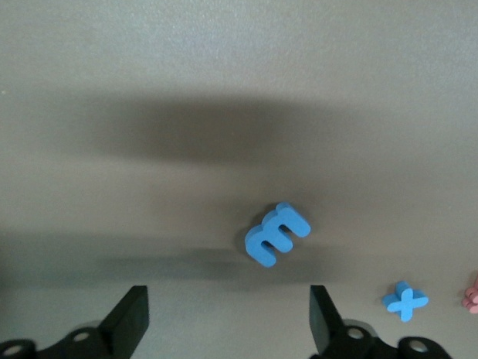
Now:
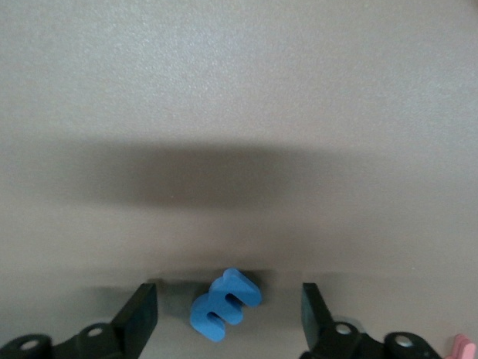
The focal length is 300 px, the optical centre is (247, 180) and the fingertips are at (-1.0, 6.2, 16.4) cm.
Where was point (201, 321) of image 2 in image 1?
[256, 249]
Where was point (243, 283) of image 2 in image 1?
[294, 215]
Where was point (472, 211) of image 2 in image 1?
out of view
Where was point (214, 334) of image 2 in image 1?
[266, 261]
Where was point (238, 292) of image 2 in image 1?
[289, 223]
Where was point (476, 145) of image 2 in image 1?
out of view
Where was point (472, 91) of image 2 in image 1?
out of view
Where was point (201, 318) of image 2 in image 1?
[255, 246]
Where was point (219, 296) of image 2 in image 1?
[273, 227]
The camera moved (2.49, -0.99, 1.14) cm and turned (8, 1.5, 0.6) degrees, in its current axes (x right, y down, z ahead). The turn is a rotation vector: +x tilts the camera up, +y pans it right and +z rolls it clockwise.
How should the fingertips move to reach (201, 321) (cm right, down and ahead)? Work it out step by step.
In image 1: (256, 249)
Lens distortion: small
Without the rotation = (256, 249) rotated by (-8, -1.5, -0.6) degrees = (249, 295)
Shift in x = 249 - 201 = 48 px
Pixels from centre = 249 - 247 = 2 px
Depth = (focal length · move right - pixels from centre · move ahead) / shift = (300 · 2.49 - 2 · 1.14) / 48 = (747 - 2.28) / 48 = 744.72 / 48 = 15.5 cm
Right of the camera = (x - centre x) · depth / focal length = (201 - 247) · 15.5 / 300 = -2.4 cm
Down from the camera = (y - centre y) · depth / focal length = (321 - 180) · 15.5 / 300 = 7.3 cm
Offset = (right, down, depth) - fingertips = (-2.4, 7.3, 15.5) - (-1.0, 6.2, 16.4) = (-1.4, 1.1, -0.9) cm
Is that point where the fingertips would close? yes
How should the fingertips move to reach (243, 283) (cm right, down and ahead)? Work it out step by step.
In image 1: (294, 215)
Lens distortion: small
Without the rotation = (294, 215) rotated by (-8, -1.5, -0.6) degrees = (288, 258)
Shift in x = 288 - 243 = 45 px
Pixels from centre = 288 - 247 = 41 px
Depth = (focal length · move right - pixels from centre · move ahead) / shift = (300 · 2.49 - 41 · 1.14) / 45 = (747 - 46.74) / 45 = 700.26 / 45 = 15.6 cm
Right of the camera = (x - centre x) · depth / focal length = (243 - 247) · 15.6 / 300 = -0.2 cm
Down from the camera = (y - centre y) · depth / focal length = (283 - 180) · 15.6 / 300 = 5.4 cm
Offset = (right, down, depth) - fingertips = (-0.2, 5.4, 15.6) - (-1.0, 6.2, 16.4) = (0.8, -0.8, -0.8) cm
Is that point where the fingertips would close? yes
